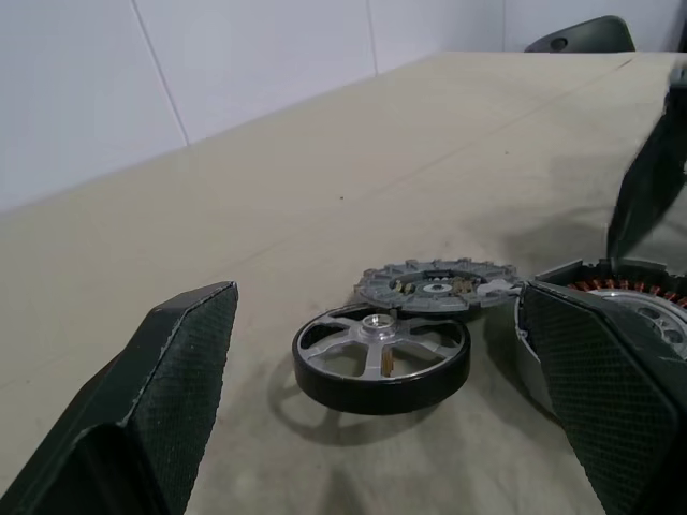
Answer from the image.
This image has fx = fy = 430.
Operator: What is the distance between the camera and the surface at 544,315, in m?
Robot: 0.093 m.
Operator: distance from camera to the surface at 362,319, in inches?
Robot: 7.3 in.
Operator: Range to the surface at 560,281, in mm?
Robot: 178 mm.
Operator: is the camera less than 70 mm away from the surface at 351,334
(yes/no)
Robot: No.
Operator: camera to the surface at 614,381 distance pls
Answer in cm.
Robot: 6.7 cm.
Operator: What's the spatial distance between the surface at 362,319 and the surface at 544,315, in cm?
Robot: 10.2 cm.
